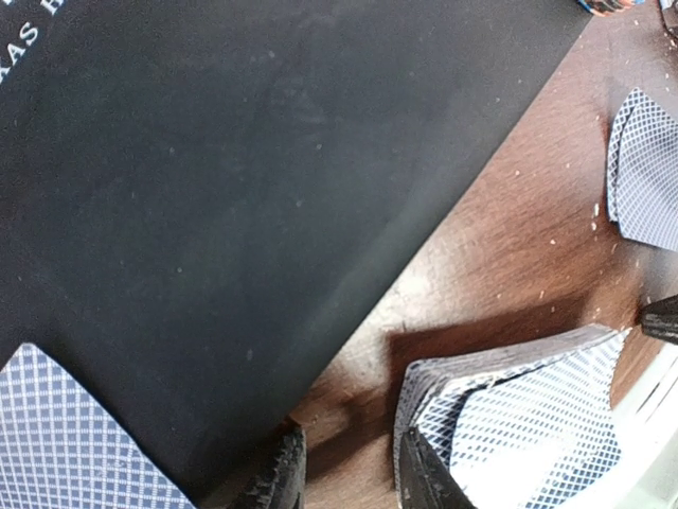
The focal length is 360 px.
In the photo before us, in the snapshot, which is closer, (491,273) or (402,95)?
(402,95)

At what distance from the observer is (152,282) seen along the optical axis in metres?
0.067

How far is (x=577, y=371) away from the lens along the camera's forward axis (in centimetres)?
10.4

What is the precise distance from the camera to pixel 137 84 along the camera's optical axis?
0.199ft

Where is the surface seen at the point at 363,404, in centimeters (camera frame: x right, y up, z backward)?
(0.4, -4.1, -9.9)

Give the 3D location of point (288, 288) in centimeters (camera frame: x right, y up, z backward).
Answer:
(-1.3, -0.5, -7.6)

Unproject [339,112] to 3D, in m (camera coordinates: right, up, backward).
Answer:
(-0.002, 0.034, -0.074)

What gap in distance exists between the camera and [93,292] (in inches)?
2.45

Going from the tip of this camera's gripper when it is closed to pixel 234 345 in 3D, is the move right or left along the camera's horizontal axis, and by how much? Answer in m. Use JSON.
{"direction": "left", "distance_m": 0.026}

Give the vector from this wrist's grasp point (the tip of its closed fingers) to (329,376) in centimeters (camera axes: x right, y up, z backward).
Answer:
(-0.6, 2.2, -0.1)

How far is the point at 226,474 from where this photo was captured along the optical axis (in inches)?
3.24

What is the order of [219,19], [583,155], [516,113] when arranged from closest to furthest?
[219,19], [516,113], [583,155]

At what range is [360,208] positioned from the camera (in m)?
0.078

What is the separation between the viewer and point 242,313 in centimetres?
7.4

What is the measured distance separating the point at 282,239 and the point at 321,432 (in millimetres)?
59

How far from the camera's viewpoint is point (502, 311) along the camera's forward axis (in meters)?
0.110

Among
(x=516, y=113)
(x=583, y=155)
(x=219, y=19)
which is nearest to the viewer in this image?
(x=219, y=19)

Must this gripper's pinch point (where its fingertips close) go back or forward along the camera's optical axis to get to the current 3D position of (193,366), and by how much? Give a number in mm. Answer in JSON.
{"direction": "back", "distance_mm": 21}

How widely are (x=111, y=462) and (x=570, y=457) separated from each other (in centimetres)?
15.6

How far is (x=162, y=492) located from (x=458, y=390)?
8.1 cm

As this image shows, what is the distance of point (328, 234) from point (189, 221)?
0.030 metres

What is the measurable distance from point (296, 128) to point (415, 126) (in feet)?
0.095

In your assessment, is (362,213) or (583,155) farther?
(583,155)

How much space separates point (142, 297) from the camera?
6.6 cm

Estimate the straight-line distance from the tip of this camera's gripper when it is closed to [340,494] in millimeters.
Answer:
27

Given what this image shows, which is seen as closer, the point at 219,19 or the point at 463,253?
the point at 219,19
